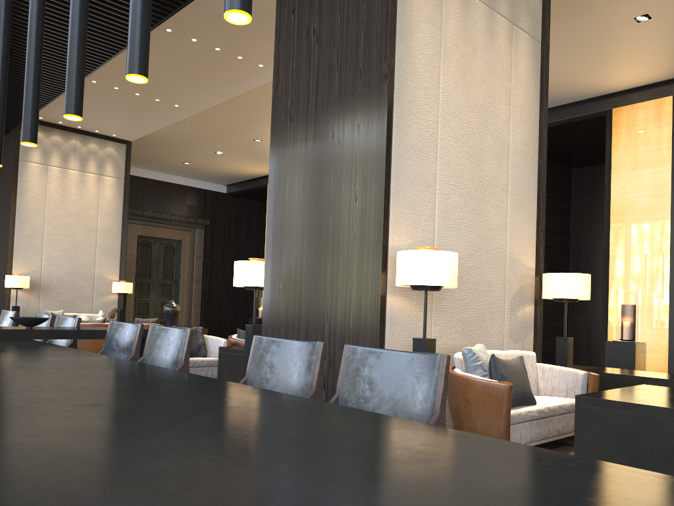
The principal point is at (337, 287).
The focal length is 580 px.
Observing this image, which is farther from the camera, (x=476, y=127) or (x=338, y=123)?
(x=476, y=127)

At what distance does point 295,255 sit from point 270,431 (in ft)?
10.6

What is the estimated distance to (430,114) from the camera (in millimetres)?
4094

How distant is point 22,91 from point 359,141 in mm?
6825

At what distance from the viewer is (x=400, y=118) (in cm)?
387

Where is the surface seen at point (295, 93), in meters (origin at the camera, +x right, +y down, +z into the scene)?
(-0.31, -1.48, 4.46)

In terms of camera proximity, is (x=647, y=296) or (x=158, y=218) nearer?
(x=647, y=296)

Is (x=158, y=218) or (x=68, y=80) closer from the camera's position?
(x=68, y=80)

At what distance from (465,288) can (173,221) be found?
12.6 metres

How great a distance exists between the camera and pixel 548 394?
4.52m

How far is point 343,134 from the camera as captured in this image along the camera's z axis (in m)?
4.04

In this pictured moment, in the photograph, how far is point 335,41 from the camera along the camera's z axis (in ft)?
13.6

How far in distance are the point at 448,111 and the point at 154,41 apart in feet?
15.2

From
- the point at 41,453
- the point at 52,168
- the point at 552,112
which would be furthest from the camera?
the point at 52,168

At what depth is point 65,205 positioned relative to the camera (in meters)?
10.9

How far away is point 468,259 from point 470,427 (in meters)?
1.36

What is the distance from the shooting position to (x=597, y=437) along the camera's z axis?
126 inches

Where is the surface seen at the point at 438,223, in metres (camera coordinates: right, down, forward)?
(0.72, -0.45, 4.15)

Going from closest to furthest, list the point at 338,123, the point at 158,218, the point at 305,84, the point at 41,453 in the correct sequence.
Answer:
the point at 41,453 < the point at 338,123 < the point at 305,84 < the point at 158,218

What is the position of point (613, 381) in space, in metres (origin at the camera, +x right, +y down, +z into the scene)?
(2.24, 0.76, 4.71)

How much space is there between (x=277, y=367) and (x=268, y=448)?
1.40 m

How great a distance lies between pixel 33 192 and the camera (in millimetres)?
10551

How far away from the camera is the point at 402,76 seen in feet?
12.8
